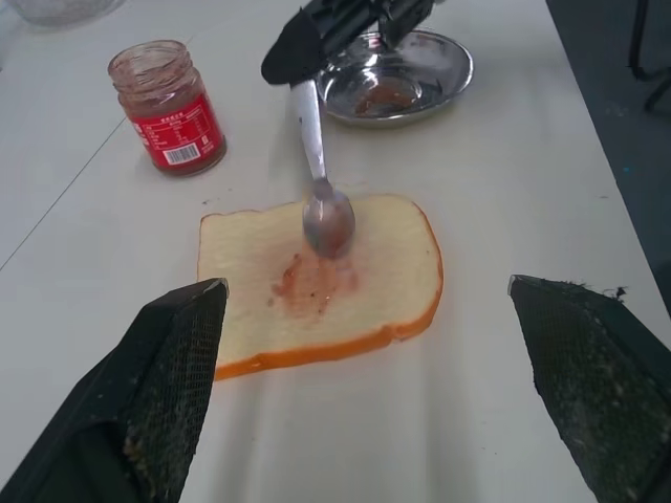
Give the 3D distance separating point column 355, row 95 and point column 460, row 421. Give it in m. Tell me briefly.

Estimated: 0.271 meters.

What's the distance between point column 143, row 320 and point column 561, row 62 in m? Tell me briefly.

Close to 0.391 meters.

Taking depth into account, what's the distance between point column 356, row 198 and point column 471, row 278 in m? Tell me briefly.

They're about 0.083 meters apart.

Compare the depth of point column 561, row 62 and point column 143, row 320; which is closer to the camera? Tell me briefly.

Pretty sure it's point column 143, row 320.

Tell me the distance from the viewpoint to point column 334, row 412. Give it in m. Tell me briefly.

Depth: 0.180 meters.

